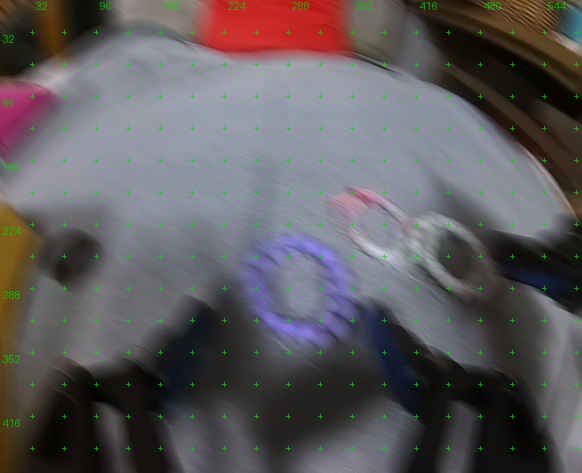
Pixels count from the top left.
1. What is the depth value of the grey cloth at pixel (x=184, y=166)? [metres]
around 0.186 meters
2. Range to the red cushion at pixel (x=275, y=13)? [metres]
around 0.484 meters
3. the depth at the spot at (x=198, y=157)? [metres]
around 0.194 meters
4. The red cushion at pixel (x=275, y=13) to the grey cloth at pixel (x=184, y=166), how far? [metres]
around 0.595 meters
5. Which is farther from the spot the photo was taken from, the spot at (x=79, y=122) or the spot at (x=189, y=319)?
the spot at (x=79, y=122)
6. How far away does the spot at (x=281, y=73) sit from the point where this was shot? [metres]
around 0.346 meters
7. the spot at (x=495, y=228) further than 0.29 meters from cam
no
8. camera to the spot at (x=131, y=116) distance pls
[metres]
around 0.248 meters
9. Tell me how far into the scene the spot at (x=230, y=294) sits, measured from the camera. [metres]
around 0.128 meters
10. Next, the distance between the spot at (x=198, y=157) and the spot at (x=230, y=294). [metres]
around 0.122 meters
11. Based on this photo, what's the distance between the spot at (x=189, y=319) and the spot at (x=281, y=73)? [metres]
around 0.381 meters
